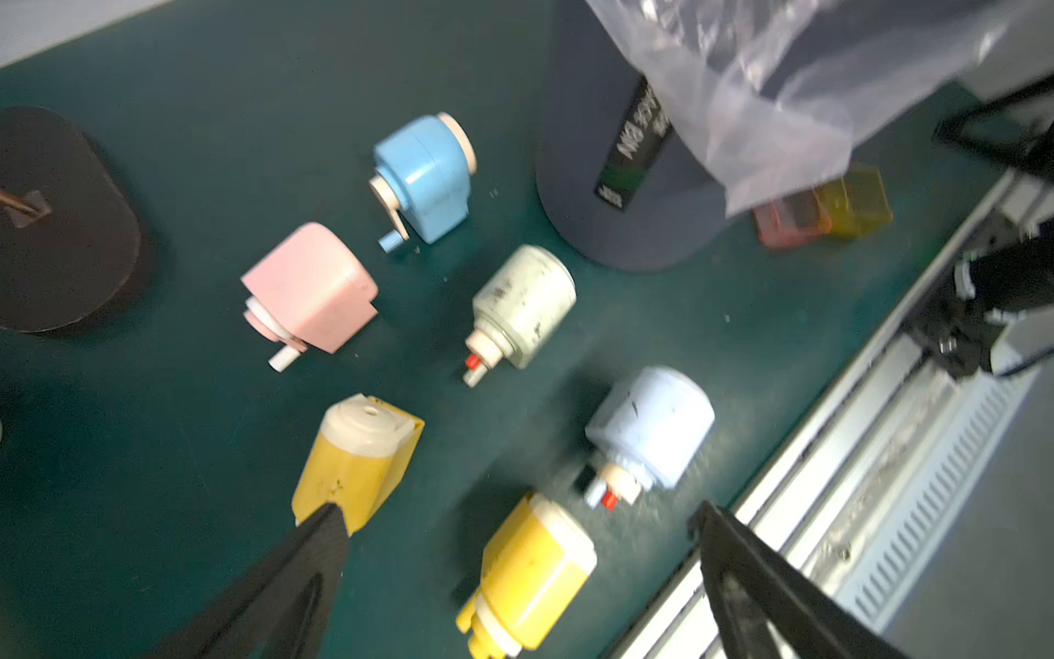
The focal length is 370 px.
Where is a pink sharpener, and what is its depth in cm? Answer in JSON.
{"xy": [313, 289], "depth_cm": 24.4}
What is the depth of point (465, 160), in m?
0.29
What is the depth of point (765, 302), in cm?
35.7
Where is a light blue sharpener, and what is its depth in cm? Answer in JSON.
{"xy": [426, 158], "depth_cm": 27.5}
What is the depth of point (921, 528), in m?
0.31
